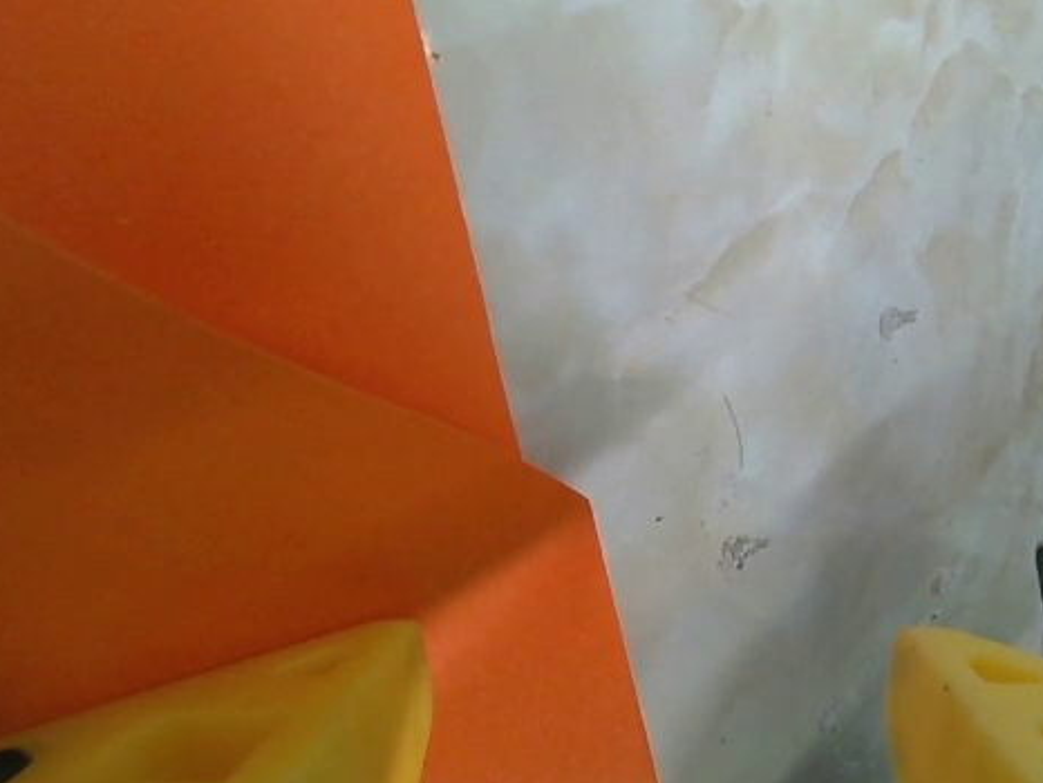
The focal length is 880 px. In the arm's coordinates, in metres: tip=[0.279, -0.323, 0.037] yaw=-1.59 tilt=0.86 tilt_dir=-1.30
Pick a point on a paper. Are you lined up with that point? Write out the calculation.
Paper: at (220, 450)
Going straight down, the gripper lands at: (579, 625)
Offset right in the image: about -0.036 m
Offset up in the image: about 0.029 m
Image right, in the arm's axes = (cos(yaw), sin(yaw)) = (cos(-1.59), sin(-1.59)) = (-0.019, -1.000)
Image up, in the arm's axes = (-sin(yaw), cos(yaw)) = (1.000, -0.019)
Move = offset right * image right + offset up * image up = -0.036 * (-0.019, -1.000) + 0.029 * (1.000, -0.019) = (0.030, 0.035) m
Goal = tip + move = (0.279, -0.323) + (0.030, 0.035) = (0.309, -0.288) m
Distance to move = sqrt(0.030^2 + 0.035^2) = 0.046 m
Lined up (within 0.02 m)? 0.046 >= 0.02, so no
